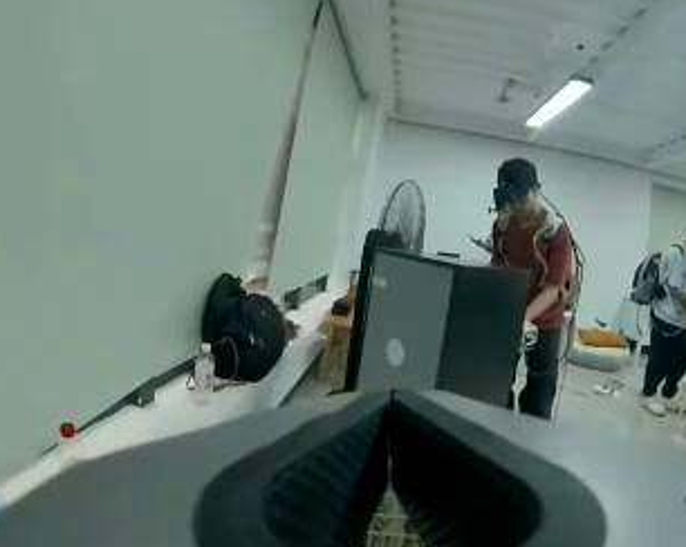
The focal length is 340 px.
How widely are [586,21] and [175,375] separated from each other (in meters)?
3.184

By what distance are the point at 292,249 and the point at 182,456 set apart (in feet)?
7.187

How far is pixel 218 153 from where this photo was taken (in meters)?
1.201

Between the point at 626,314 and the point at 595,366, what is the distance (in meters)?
1.129

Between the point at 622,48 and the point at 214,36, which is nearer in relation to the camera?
the point at 214,36

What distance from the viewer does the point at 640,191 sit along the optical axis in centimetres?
346.1

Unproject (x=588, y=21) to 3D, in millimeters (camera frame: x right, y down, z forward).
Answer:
(1690, -1729, 1578)

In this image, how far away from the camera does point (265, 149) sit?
1.554 metres

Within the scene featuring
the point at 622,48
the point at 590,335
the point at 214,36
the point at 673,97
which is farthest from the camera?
the point at 590,335

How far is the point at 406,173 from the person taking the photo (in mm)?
3851

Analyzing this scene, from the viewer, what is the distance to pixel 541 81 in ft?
8.442

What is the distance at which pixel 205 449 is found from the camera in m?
0.078

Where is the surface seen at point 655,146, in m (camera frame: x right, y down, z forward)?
(3.993, -1.520, 3.056)

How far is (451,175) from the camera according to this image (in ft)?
12.462

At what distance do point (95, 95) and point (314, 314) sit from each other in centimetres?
210.6

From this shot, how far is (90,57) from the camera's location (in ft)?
1.834

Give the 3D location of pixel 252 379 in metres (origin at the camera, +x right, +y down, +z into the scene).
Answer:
(-0.381, 0.449, 1.405)

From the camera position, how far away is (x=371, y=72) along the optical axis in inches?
107.94

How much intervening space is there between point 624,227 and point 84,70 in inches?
204.12

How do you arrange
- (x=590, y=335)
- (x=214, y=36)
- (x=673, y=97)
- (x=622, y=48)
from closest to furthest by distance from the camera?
(x=214, y=36)
(x=622, y=48)
(x=673, y=97)
(x=590, y=335)

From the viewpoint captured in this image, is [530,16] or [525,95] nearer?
[530,16]

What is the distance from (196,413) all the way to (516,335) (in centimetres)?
108.1

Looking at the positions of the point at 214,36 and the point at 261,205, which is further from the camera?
the point at 261,205
